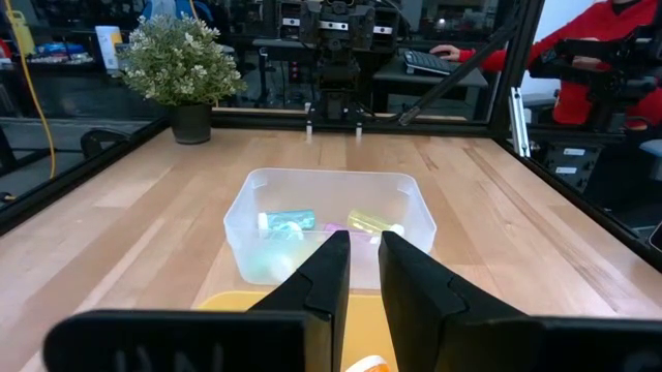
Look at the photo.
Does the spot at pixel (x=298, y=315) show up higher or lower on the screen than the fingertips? The spot at pixel (x=298, y=315) is lower in the picture.
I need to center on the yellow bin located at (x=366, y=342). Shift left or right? Right, no doubt.
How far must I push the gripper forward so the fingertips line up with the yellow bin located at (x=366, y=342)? The yellow bin located at (x=366, y=342) is 11.2 cm ahead.
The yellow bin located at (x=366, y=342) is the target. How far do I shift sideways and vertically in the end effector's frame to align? The alignment correction needed for the yellow bin located at (x=366, y=342) in the end effector's frame is 1.5 cm to the right and 15.0 cm down.
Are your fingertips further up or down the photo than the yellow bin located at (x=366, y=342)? In the photo, the fingertips appear further up.
